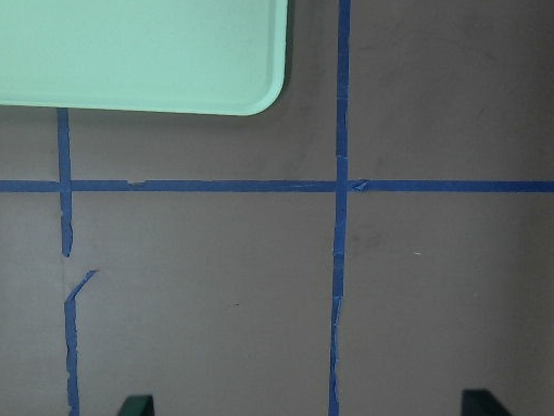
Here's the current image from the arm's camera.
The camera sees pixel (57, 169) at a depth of 44.1 centimetres.
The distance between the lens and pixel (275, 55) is 43.6 centimetres.
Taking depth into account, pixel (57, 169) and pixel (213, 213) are 14.2 centimetres apart.
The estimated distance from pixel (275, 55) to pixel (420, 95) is 13.3 centimetres.
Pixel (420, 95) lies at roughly 45.1 centimetres from the camera.
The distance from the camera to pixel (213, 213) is 45.3 centimetres.
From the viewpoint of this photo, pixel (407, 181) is 46.0 centimetres away.
